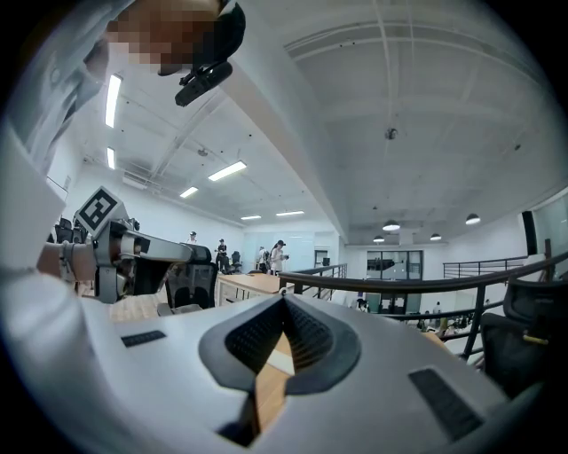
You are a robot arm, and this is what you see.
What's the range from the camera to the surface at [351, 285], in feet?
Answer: 2.5
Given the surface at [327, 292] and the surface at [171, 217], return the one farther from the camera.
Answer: surface at [171, 217]
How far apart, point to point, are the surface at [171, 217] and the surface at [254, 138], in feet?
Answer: 14.2
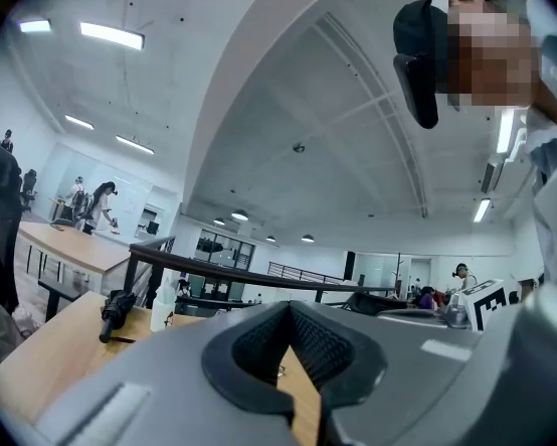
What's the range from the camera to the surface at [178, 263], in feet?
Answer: 2.4
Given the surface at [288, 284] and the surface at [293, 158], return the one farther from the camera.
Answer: surface at [293, 158]
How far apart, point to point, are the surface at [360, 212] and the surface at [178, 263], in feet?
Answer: 17.3
